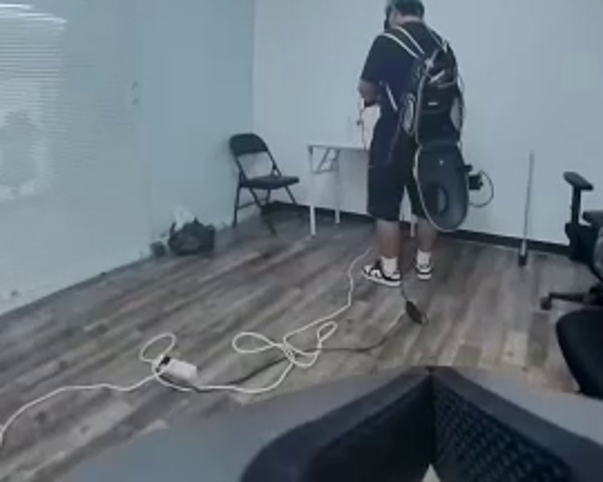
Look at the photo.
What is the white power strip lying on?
The wood-look floor
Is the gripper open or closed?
It's hard to tell, since only part of the dark gripper is visible at the bottom edge.
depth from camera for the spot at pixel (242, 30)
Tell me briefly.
About 2.8 m.
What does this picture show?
Someone wearing a backpack stands facing away near a white table in a room with a wood-look floor, with cables on the floor and dark gripper parts in the foreground.
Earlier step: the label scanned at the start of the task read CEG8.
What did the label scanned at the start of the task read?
CEG8
